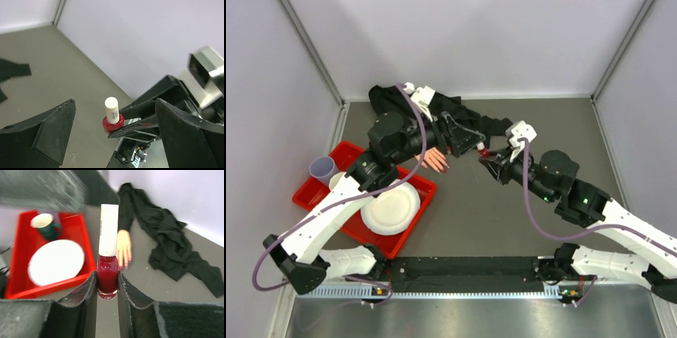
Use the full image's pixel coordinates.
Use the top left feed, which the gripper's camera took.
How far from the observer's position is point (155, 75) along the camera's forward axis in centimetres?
74.7

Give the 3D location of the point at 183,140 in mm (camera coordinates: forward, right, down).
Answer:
(84, 43, 35)

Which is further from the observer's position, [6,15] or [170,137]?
[6,15]

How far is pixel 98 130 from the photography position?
59.4cm

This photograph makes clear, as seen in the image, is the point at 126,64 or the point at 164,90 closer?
the point at 164,90

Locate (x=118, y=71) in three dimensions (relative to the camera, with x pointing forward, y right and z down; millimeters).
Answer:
(828, 28, -76)

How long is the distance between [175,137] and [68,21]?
2.917 feet

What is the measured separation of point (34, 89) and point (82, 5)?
1.674 feet

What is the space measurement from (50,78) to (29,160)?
58.2cm

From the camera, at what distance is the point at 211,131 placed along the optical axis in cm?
6.1

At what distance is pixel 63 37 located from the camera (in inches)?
31.93

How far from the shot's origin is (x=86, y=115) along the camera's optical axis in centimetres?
59.7

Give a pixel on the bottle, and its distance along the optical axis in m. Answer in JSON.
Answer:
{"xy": [112, 122], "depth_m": 0.183}

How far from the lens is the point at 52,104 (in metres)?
0.541

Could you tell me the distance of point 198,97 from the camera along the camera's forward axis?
18.5cm

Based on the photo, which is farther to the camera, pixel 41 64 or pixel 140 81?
pixel 140 81

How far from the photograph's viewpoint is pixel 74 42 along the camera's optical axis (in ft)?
2.753

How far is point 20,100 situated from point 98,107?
320 millimetres
